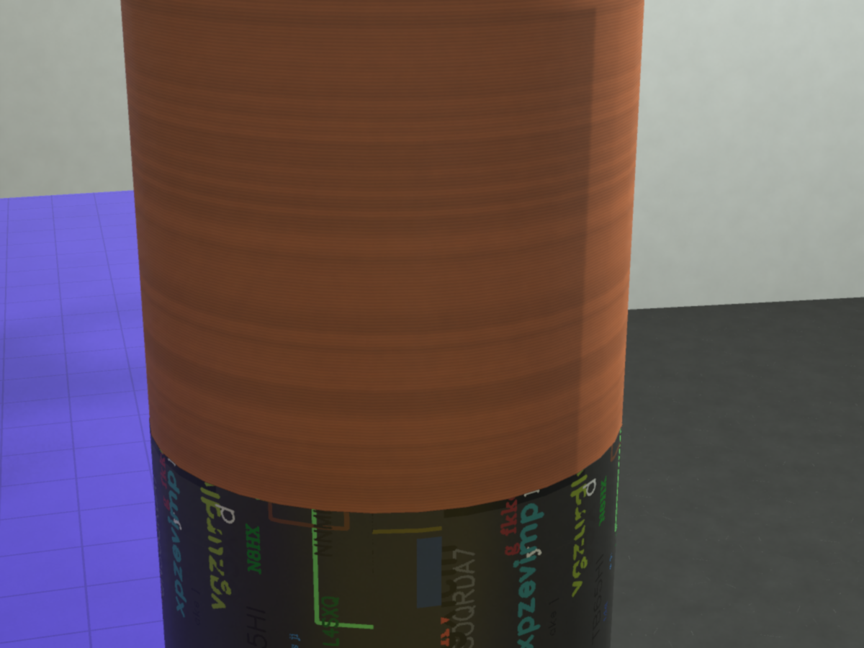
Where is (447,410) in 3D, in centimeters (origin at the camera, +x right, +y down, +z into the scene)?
(0.2, 1.3, 21.8)

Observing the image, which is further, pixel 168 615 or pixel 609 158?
pixel 168 615

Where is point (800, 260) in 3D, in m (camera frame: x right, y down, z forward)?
(0.868, -0.150, 3.291)

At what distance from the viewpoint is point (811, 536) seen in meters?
2.217

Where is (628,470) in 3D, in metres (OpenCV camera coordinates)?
(0.344, 0.256, 2.441)

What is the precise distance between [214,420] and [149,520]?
0.339 meters

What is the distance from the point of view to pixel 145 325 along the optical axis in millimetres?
242

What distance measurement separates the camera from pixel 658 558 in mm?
2148

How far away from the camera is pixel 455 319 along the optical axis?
0.213 meters

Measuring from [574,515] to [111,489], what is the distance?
37.4 centimetres

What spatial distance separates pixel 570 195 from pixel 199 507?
8.1cm

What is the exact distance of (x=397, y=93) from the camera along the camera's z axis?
20.0cm

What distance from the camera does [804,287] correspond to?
3317 millimetres

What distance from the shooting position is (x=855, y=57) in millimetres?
3146

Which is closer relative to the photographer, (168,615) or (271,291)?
(271,291)

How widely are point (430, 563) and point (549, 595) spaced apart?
0.025 metres

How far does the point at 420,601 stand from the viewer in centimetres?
22.8

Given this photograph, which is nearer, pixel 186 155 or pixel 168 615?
pixel 186 155

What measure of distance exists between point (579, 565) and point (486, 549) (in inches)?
0.92

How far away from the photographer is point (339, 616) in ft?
0.750

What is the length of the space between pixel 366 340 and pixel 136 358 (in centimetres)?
52.6
